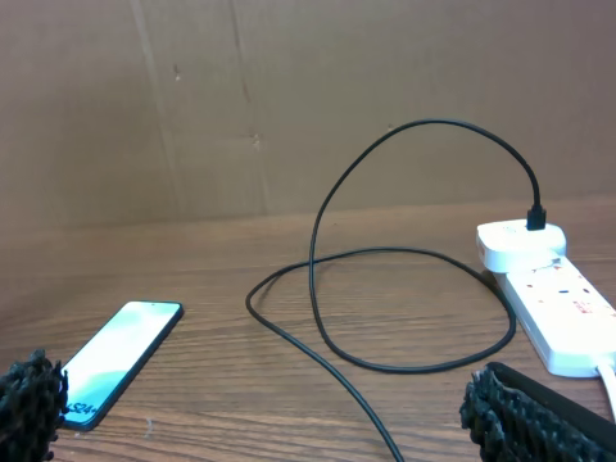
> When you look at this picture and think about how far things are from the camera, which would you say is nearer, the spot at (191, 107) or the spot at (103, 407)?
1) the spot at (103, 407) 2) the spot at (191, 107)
1
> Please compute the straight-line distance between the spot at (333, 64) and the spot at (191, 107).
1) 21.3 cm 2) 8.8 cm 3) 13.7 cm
1
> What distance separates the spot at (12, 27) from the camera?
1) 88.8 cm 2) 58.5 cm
2
